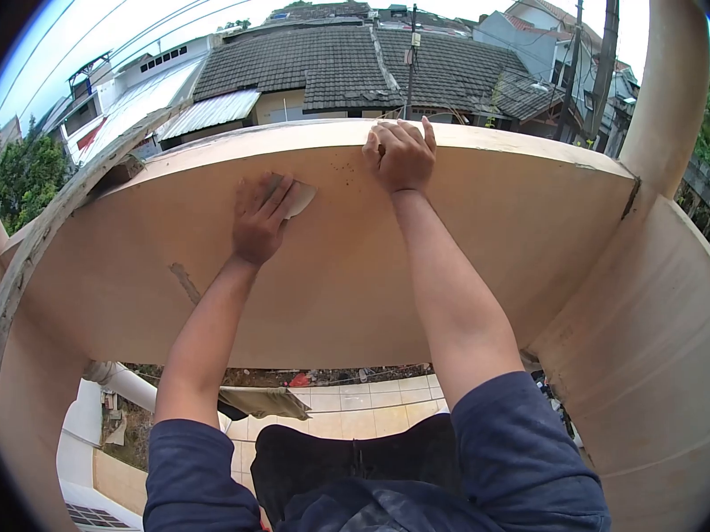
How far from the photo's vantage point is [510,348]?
0.766 ft

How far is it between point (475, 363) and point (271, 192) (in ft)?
1.280

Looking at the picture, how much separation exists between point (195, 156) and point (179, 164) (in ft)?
0.121

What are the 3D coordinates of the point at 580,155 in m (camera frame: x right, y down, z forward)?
(0.547, -0.276, 0.453)

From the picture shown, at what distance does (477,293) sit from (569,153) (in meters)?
0.502

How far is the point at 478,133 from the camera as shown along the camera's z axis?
1.524ft

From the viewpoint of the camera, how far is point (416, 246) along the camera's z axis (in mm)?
355

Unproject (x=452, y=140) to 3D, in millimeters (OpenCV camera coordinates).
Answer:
(169, -223, 421)

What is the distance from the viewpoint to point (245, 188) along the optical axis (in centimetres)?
42.6

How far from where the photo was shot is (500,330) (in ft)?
0.794

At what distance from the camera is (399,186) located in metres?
0.411

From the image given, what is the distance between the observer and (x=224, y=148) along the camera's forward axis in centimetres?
43.7

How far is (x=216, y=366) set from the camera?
321 millimetres

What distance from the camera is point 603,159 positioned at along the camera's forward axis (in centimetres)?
46.3

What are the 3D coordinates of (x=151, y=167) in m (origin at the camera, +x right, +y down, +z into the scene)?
(-0.439, -0.208, 0.432)
